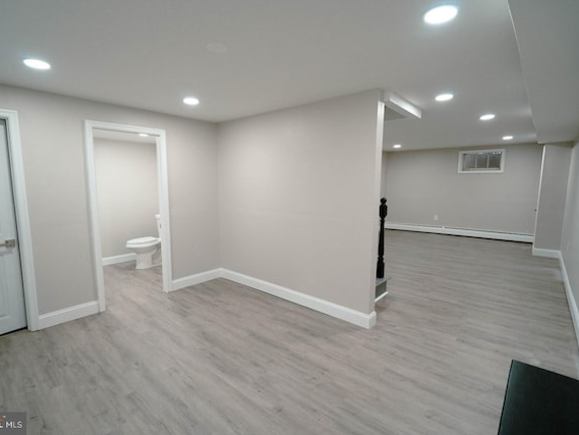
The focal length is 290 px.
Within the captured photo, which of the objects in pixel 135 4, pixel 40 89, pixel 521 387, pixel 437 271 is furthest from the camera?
pixel 437 271

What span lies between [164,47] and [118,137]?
353 cm

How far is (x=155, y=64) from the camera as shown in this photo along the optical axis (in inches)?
87.2

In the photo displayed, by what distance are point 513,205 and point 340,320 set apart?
668cm

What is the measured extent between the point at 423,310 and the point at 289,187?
2175 mm

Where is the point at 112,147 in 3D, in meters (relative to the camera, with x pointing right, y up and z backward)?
(-3.19, 1.26, -5.15)

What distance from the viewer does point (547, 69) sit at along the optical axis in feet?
5.99

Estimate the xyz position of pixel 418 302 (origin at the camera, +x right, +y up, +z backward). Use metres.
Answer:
(1.64, -1.07, -3.74)

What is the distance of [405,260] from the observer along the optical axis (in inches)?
228

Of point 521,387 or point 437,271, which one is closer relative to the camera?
point 521,387

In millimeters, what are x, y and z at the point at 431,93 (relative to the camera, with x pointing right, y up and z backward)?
(1428, 1248, -2962)

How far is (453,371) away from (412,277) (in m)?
2.47

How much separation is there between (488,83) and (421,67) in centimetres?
83

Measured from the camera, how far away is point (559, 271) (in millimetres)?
5109

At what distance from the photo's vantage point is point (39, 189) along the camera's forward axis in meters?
2.84

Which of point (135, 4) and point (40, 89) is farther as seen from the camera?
point (40, 89)

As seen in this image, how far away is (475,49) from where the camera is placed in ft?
6.52

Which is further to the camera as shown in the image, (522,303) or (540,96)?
(522,303)

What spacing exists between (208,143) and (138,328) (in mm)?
2663

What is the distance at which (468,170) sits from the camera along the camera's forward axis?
799cm

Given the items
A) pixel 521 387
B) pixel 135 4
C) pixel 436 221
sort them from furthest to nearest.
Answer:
1. pixel 436 221
2. pixel 135 4
3. pixel 521 387

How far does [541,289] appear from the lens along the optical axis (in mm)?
4237

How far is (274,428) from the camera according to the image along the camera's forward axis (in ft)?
5.82
